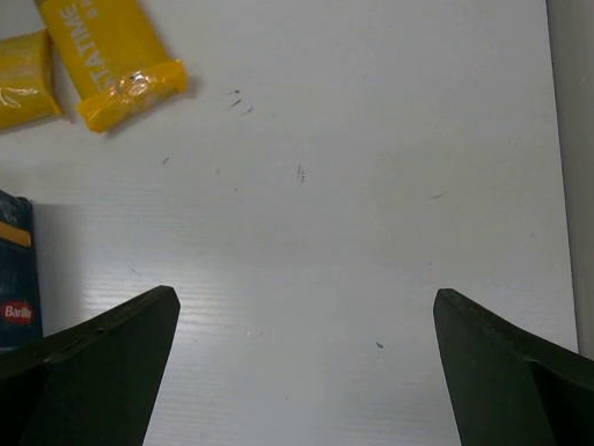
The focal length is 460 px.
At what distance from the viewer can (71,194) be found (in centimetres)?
39.6

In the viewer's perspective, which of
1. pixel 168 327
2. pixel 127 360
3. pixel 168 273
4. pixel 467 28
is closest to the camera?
pixel 127 360

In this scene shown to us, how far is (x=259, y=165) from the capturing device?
39.9cm

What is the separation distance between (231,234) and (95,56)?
19.1 cm

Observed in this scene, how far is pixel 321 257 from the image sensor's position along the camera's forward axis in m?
0.378

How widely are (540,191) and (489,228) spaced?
0.059m

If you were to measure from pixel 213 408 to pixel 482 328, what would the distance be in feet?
0.970

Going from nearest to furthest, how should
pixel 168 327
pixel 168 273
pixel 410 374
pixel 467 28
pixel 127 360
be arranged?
pixel 127 360 < pixel 168 327 < pixel 410 374 < pixel 168 273 < pixel 467 28

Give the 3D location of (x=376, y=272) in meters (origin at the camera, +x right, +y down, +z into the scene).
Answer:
(0.066, 0.041, 0.373)

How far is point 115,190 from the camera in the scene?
0.396 metres

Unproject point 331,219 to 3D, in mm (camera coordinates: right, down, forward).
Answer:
(30, -3, 386)

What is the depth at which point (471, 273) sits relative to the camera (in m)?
0.371

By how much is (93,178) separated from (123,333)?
32.3 cm

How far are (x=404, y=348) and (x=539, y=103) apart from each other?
10.09 inches

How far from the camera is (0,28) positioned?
0.437 m

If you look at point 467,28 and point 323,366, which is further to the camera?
point 467,28

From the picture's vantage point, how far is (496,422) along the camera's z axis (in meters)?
0.093

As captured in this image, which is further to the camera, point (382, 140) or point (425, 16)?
point (425, 16)

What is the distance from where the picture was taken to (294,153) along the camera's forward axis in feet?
1.315

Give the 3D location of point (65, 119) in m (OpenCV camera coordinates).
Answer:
(-0.204, -0.091, 0.413)

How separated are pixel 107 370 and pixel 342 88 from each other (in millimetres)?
358

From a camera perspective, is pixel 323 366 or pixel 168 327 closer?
pixel 168 327

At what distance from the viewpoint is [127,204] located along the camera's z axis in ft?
1.288
